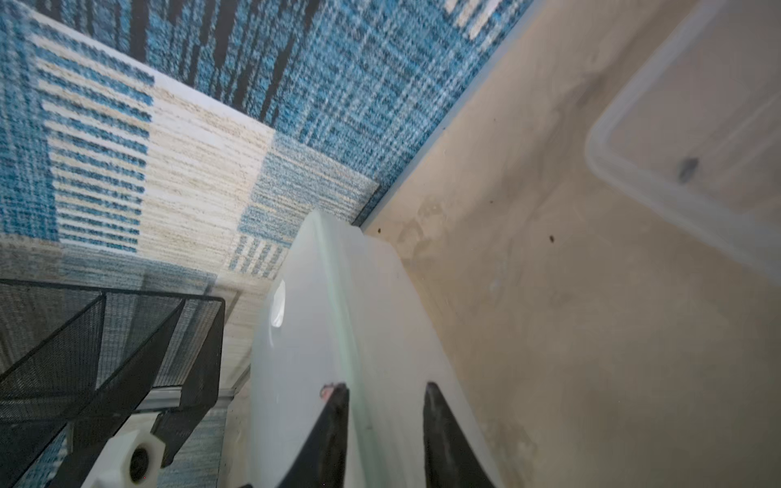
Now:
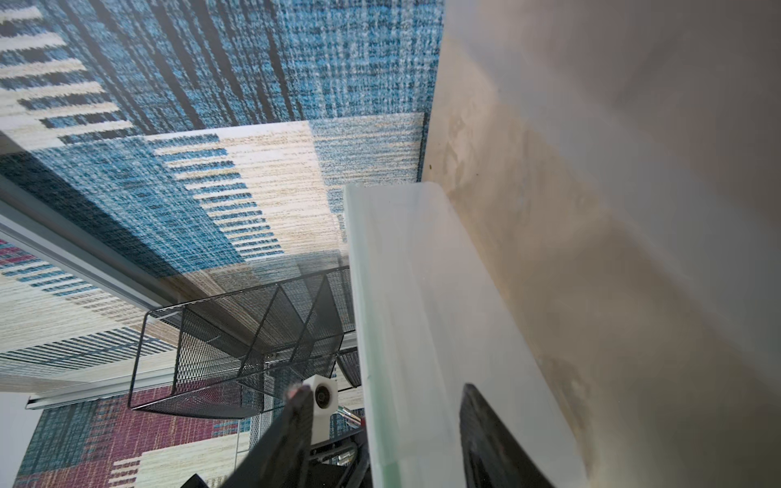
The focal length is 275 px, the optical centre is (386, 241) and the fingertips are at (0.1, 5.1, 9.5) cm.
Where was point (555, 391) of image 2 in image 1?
[496, 453]
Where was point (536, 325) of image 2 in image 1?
[487, 391]
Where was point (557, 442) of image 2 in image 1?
out of view
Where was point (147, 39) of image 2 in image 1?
out of view
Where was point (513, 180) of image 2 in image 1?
[488, 268]
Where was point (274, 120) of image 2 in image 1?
[240, 108]
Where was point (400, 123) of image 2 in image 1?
[356, 182]
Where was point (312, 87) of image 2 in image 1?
[300, 106]
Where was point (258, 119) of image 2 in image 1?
[221, 97]
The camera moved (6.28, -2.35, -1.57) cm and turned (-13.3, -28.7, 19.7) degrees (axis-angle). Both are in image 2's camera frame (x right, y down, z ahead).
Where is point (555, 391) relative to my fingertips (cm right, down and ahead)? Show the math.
In image 1: (496, 453)
Lens distortion: small
With the camera's turn undone = (496, 453) rotated by (13.3, 28.7, -19.7) degrees = (768, 351)
Disparity in x = 768 - 555 = 213 px
Pixels from centre = 768 - 386 = 382 px
Depth = (focal length * move right - pixels from centre * move ahead) / disparity = (275 * 6.28 - 382 * (-1.57)) / 213 = (1727 - (-599.74)) / 213 = 2326.74 / 213 = 10.9 cm
Right of the camera ≈ 6.7 cm
Down from the camera ≈ 5.5 cm
Offset = (right, down, depth) - fingertips = (6.7, 5.5, 10.9) - (0.1, 5.1, 9.5) = (6.6, 0.4, 1.4) cm
Is that point where the fingertips would close? no
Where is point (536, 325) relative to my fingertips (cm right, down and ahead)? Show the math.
In image 1: (487, 391)
Lens distortion: small
With the camera's turn undone = (487, 391) rotated by (13.3, 28.7, -19.7) degrees = (733, 280)
Disparity in x = 733 - 536 = 197 px
Pixels from centre = 733 - 386 = 347 px
Depth = (focal length * move right - pixels from centre * move ahead) / disparity = (275 * 6.28 - 347 * (-1.57)) / 197 = (1727 - (-544.79)) / 197 = 2271.79 / 197 = 11.5 cm
Right of the camera ≈ 6.3 cm
Down from the camera ≈ 3.3 cm
Offset = (right, down, depth) - fingertips = (6.3, 3.3, 11.5) - (0.1, 5.1, 9.5) = (6.2, -1.8, 2.0) cm
Is that point where the fingertips would close? no
